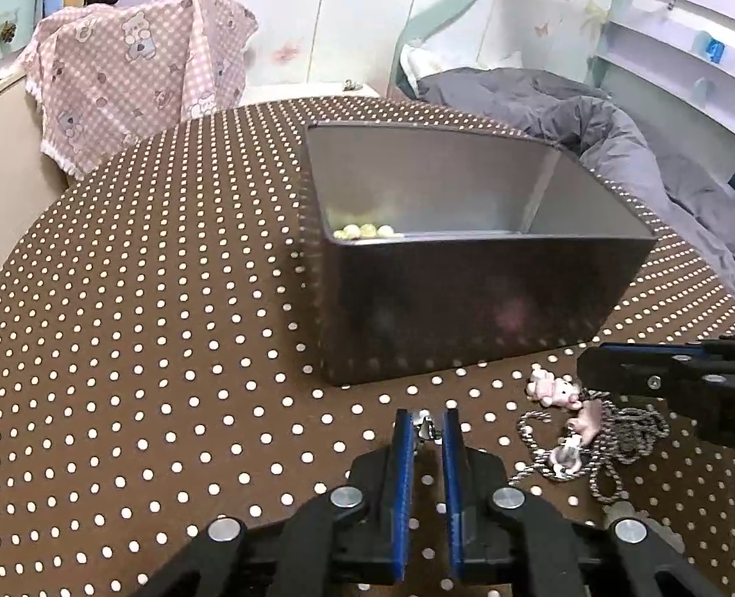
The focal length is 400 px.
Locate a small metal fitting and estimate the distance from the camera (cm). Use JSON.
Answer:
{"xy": [425, 424], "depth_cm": 13.5}

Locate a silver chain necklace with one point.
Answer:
(617,440)

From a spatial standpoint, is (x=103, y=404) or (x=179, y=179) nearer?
(x=103, y=404)

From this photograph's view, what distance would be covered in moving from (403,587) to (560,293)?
0.123m

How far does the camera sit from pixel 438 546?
10.9cm

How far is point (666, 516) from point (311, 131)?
0.758 feet

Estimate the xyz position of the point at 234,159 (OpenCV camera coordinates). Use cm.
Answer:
(-10.4, -10.6, 27.9)

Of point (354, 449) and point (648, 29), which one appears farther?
point (648, 29)

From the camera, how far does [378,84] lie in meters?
1.624

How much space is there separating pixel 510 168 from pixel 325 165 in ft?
0.337

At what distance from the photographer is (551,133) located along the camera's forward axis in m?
1.103

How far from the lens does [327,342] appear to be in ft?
0.450

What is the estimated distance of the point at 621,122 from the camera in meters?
0.856

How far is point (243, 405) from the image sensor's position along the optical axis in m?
0.141

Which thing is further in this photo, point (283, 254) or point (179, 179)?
point (179, 179)

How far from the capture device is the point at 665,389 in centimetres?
10.7

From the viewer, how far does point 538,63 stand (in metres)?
1.659

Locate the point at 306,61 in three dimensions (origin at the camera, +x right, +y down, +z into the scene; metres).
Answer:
(-0.292, -1.010, 1.470)

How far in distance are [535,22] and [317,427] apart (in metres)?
2.132
